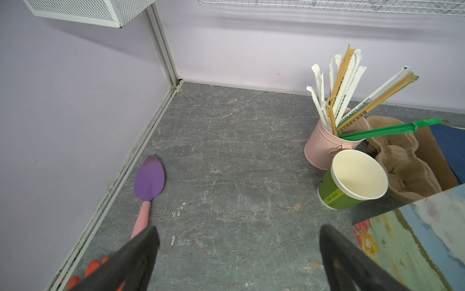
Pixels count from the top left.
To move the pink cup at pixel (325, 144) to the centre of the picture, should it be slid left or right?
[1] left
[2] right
1
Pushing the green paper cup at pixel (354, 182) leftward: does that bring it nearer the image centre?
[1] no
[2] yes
2
